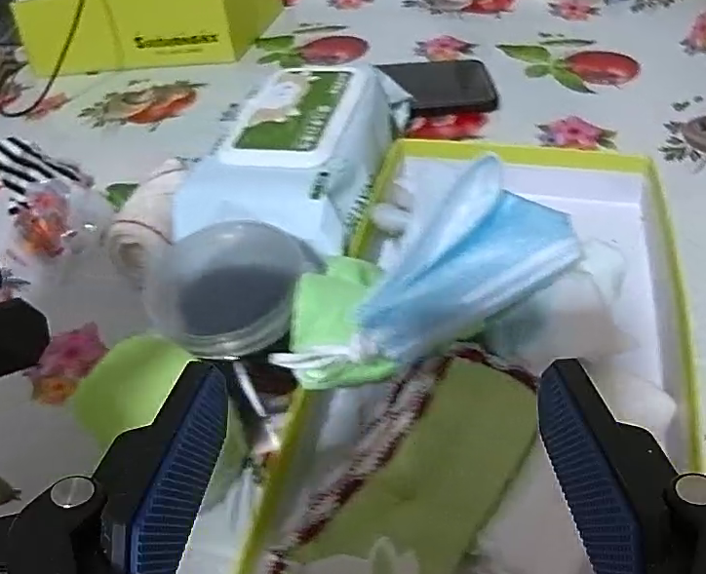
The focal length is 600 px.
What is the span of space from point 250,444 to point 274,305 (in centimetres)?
6.8

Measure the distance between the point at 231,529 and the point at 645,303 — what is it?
218 mm

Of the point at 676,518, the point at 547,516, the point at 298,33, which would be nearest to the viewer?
the point at 676,518

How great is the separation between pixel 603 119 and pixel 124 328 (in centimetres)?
35.1

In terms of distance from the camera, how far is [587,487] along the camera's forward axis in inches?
3.52

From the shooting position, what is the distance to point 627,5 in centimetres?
51.7

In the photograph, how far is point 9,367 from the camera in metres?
0.137

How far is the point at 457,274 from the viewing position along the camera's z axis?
0.206 m

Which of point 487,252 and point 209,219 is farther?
point 209,219

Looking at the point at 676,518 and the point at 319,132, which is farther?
the point at 319,132

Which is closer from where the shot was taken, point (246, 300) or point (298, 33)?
point (246, 300)

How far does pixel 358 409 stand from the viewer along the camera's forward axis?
9.66 inches

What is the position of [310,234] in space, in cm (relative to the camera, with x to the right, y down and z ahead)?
(-2.0, -2.4, 27.6)

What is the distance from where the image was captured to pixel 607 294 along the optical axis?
24.8 cm

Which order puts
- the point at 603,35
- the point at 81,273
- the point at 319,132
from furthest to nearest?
the point at 603,35 > the point at 81,273 > the point at 319,132

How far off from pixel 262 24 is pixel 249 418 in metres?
0.455

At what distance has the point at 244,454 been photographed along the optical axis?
247mm

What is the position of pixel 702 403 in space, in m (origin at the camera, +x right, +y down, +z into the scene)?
(0.155, 0.057, 0.234)

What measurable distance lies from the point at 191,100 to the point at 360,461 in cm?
38.4

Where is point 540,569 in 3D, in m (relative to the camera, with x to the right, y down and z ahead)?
(0.060, 0.096, 0.177)

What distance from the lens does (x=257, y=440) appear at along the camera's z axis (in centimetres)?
25.6

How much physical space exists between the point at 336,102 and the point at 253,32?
29.7cm

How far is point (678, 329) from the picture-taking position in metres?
0.232
